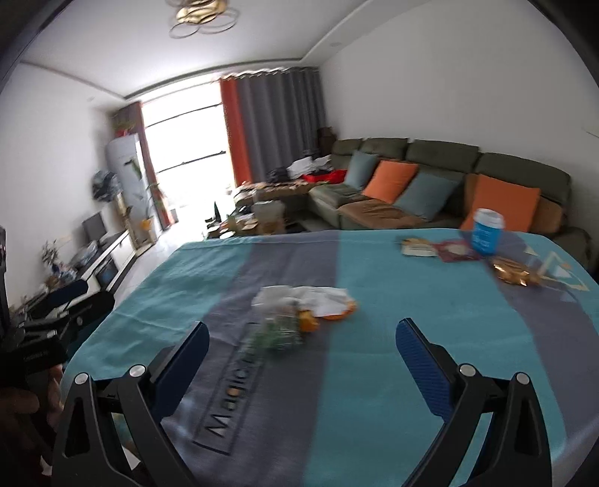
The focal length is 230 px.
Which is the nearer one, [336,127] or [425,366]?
[425,366]

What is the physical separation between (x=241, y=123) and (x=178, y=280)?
140.91 inches

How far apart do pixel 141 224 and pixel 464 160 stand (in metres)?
3.781

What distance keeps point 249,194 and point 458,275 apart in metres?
2.405

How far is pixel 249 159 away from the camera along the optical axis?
3.399 meters

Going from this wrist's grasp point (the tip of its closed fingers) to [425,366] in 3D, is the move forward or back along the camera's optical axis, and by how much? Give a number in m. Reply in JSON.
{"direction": "back", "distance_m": 0.055}

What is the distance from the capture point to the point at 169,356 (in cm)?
7.5

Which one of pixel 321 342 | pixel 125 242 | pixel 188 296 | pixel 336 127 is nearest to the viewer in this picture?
pixel 321 342

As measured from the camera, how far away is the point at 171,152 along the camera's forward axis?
10.689ft

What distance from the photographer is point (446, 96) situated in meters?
1.246

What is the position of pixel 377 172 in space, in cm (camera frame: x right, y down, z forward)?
(66.8, -77.1, 185.4)

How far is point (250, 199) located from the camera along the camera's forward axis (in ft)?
7.484

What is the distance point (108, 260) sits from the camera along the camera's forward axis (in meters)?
1.792

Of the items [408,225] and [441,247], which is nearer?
[441,247]

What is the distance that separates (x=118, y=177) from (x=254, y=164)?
2170 millimetres

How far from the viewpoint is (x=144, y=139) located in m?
2.615

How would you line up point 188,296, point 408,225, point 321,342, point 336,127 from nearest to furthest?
point 321,342 < point 188,296 < point 408,225 < point 336,127

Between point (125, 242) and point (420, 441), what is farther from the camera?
point (125, 242)

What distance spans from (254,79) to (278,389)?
13.371 ft

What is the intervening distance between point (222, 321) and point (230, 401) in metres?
0.118

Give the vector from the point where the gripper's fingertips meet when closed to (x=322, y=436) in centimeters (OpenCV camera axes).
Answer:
(1.5, 10.1, 1.1)

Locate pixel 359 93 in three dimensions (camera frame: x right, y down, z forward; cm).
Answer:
(74.5, -213.4, 232.0)

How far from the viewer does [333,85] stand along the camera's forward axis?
9.236 ft

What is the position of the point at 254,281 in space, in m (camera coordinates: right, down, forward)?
(-0.074, 0.033, 0.350)

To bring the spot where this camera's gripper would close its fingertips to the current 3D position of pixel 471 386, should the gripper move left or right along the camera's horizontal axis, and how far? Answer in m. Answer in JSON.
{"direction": "right", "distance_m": 0.054}

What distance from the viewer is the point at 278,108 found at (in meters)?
3.146

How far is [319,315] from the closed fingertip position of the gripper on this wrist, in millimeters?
108
